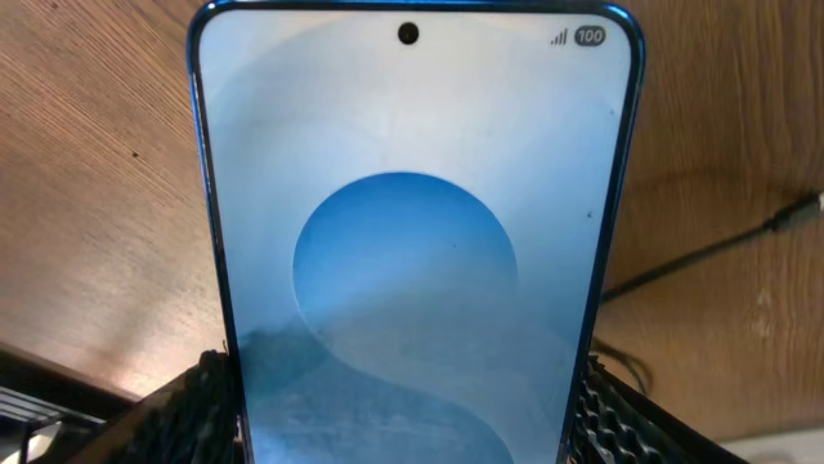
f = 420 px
<question>Check whether the phone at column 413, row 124 sits less than 3 centimeters away from the jaw tips.</question>
<answer>no</answer>
